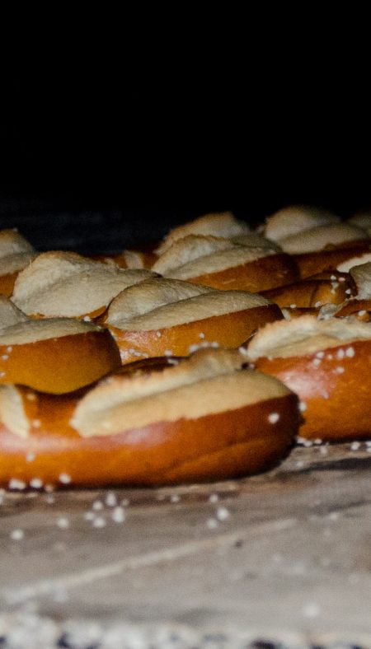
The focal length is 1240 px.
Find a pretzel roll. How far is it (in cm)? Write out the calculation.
Pixel: (183, 318)
Edges: (105, 323), (280, 311)
Apparent size = √((280 − 105)² + (323 − 311)²) = 175 px
Actual size ≈ 8.0 cm
Depth = focal length × actual size / apparent size = 1240 × 8.0 / 175 = 56.7 cm
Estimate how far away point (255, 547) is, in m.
0.43
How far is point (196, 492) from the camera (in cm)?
46.8
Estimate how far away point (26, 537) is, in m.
0.44
